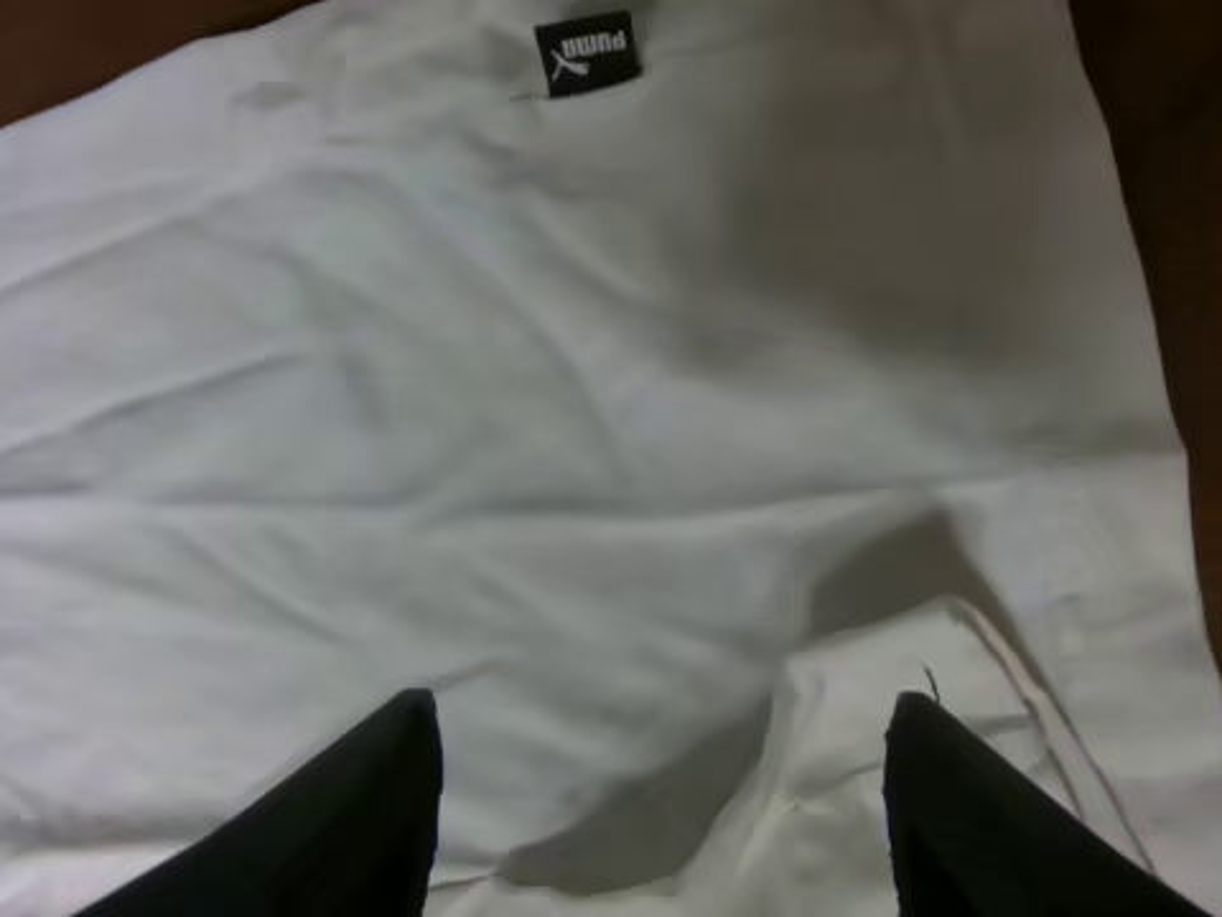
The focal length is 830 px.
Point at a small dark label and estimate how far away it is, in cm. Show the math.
Position in the image: (589, 49)
Edge pixels: (546, 62), (634, 45)
Size in the image = sqrt((634 - 546)^2 + (62 - 45)^2) = 90 px
Actual size: about 1.6 cm
Depth = focal length * actual size / size in the image = 830 * 1.6 / 90 = 14.8 cm
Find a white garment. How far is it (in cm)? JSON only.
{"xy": [421, 378], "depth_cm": 17.0}
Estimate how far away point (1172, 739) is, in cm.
14.5
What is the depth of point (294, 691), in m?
0.190
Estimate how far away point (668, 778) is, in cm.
17.0
